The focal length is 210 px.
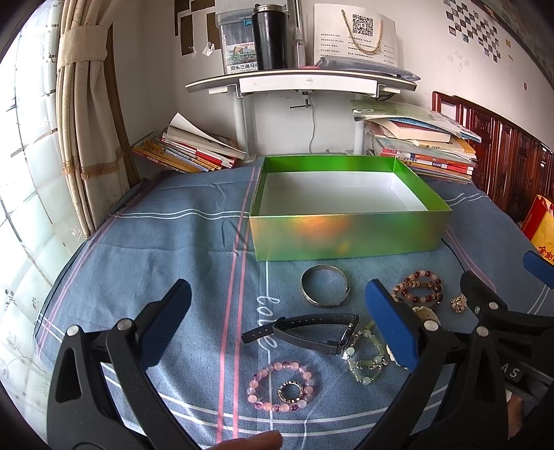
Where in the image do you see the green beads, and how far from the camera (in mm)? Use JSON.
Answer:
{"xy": [364, 360], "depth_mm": 159}

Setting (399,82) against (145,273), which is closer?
(145,273)

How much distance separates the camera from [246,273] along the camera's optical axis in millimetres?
266

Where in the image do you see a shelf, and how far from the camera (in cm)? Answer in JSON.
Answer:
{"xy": [301, 81], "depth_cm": 30.4}

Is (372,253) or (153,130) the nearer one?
(372,253)

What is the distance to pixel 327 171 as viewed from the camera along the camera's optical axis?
411mm

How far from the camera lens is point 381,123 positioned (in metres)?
0.44

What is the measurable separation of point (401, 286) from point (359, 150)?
48.1 centimetres

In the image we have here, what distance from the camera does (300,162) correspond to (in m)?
0.40

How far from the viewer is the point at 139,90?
18.67 inches

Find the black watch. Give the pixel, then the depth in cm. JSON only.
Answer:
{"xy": [311, 332], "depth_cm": 19.4}

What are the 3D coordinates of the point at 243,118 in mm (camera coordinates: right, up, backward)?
(-93, 282, -544)

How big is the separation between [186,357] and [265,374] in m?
0.08

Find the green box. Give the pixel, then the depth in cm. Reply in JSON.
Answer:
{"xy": [346, 235], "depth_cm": 24.8}

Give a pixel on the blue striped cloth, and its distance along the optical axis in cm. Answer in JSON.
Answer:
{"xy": [166, 242], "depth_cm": 32.6}

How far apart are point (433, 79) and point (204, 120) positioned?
82.4 cm

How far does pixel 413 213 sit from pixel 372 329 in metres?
0.14

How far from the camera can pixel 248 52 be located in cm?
37.1

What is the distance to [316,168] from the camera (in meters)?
0.41

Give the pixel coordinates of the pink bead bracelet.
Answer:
(252, 391)

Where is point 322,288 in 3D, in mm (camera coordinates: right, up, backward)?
(54, -82, -239)

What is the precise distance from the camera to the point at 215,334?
0.638 ft

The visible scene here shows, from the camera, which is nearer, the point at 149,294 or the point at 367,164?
the point at 149,294
